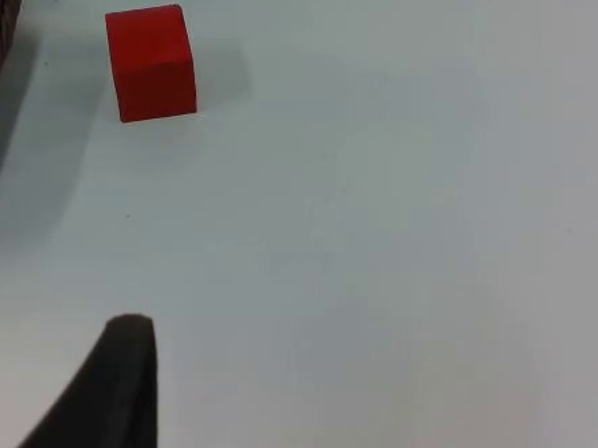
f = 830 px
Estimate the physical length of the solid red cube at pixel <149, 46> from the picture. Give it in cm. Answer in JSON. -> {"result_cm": 6.5}
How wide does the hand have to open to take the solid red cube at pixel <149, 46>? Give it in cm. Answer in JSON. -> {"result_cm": 4.6}
